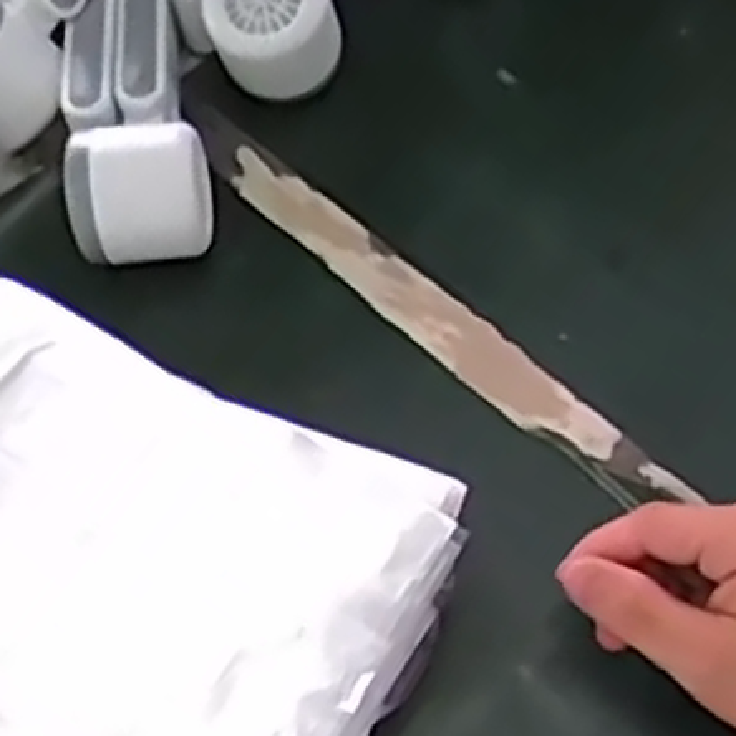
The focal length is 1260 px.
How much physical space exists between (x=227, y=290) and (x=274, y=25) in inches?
4.85

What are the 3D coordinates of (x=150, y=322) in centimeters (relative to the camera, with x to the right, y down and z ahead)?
(-9.6, -2.0, 56.5)

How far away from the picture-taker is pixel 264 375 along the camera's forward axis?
56.0 cm

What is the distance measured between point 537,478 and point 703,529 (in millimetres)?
100

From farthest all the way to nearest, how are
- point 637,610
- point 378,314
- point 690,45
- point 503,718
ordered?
point 690,45 → point 378,314 → point 503,718 → point 637,610

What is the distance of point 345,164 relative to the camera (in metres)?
0.600

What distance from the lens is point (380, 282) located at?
0.569 meters

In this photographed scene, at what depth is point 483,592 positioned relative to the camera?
49.1 centimetres

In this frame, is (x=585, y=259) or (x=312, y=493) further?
(x=585, y=259)

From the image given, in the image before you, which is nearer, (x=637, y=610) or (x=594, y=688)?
(x=637, y=610)

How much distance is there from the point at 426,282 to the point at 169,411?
13.8 centimetres

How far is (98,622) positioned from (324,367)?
6.40 inches

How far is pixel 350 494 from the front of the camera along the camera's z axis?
1.525 ft

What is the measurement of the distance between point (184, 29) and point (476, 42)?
143 millimetres

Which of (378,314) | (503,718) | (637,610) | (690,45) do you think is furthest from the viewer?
(690,45)

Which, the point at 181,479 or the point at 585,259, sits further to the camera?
the point at 585,259

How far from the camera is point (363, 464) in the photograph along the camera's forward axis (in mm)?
481

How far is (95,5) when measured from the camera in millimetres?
612

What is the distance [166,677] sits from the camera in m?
0.431

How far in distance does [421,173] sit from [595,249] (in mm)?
90

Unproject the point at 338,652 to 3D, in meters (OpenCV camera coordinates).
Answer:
(-0.010, 0.098, 0.433)

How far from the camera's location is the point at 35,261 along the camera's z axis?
57.6 centimetres

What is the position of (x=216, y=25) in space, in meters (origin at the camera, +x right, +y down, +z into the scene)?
(-0.068, -0.155, 0.587)
